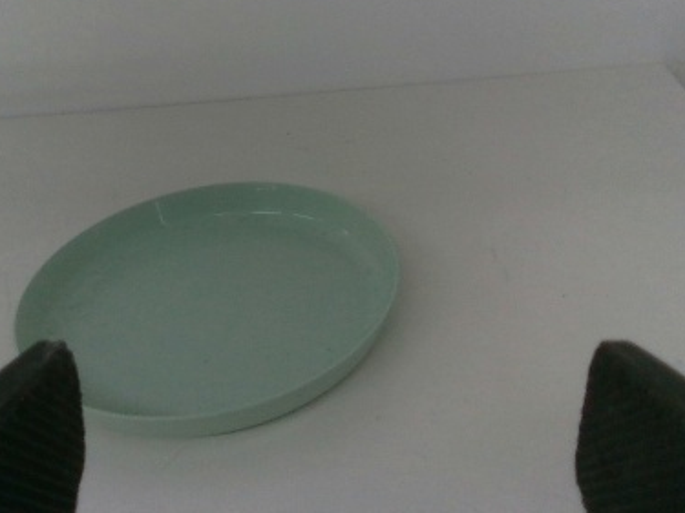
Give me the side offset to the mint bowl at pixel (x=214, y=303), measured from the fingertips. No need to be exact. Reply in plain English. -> Compared with the fingertips, the mint bowl at pixel (x=214, y=303) sits off to the side by 0.04 m left.
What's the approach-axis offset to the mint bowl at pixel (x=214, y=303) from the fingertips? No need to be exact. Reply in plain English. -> Looking down the gripper's axis, the fingertips are behind the mint bowl at pixel (x=214, y=303) by 0.26 m.
